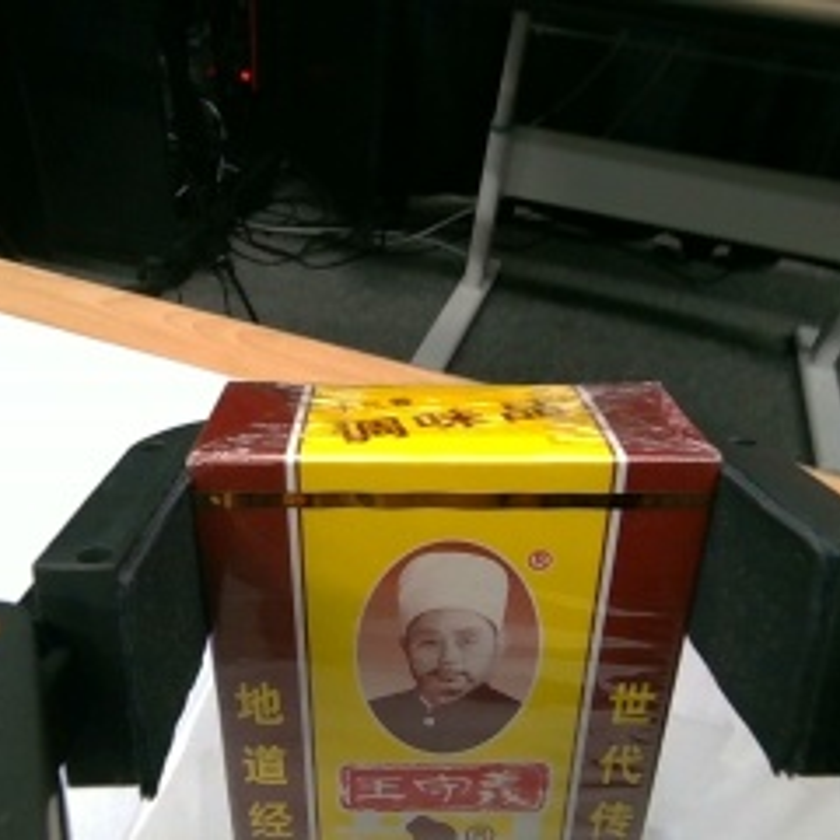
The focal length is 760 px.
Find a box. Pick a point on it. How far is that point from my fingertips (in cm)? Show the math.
Where the fingertips would meet: at (436, 463), depth ≈ 11.2 cm
Box: at (453, 530), depth ≈ 8.6 cm
Ahead = object depth - fingertip depth = 8.6 - 11.2 = -2.6 cm
Right of the fingertips ≈ 0.0 cm
Down from the fingertips ≈ 0.6 cm
Distance = √(ahead² + right² + down²) = √((-2.6)² + 0.0² + 0.6²) = 2.7 cm
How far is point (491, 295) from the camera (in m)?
1.784
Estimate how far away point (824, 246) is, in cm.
154.5
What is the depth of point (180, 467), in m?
0.085
